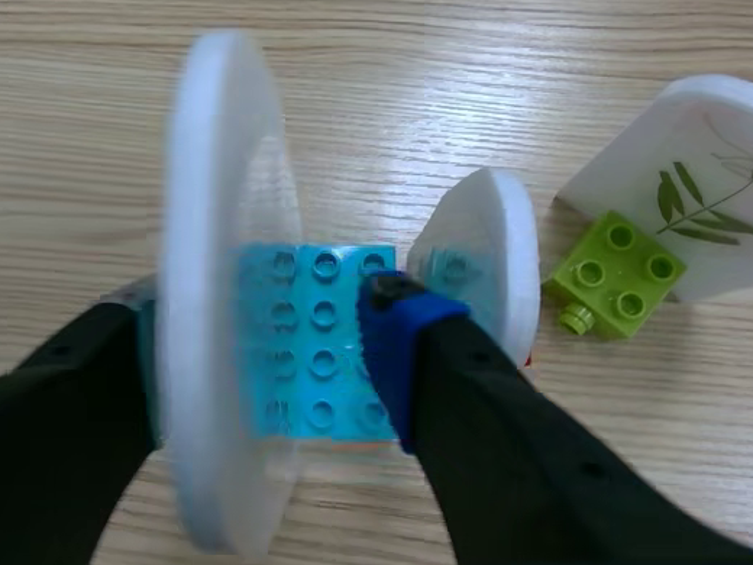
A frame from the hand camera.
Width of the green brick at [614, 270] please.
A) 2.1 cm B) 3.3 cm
B
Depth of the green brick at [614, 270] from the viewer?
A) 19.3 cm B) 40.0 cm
A
